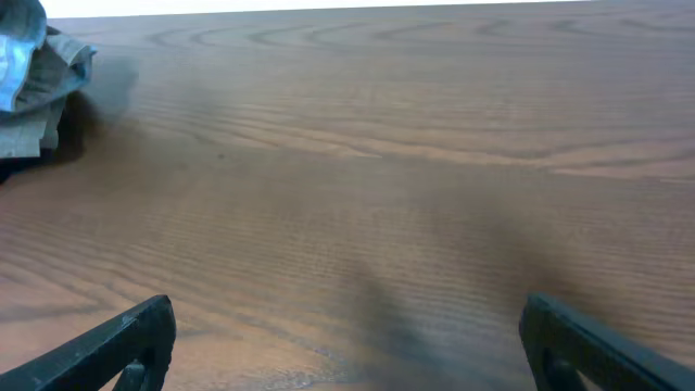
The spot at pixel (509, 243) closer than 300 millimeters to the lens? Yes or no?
yes
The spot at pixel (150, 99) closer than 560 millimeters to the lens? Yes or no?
yes
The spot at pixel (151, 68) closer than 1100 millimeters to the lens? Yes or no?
yes
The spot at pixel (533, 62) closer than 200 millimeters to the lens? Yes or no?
no
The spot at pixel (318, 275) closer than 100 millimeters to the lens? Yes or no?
no
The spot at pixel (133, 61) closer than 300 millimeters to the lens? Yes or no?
no
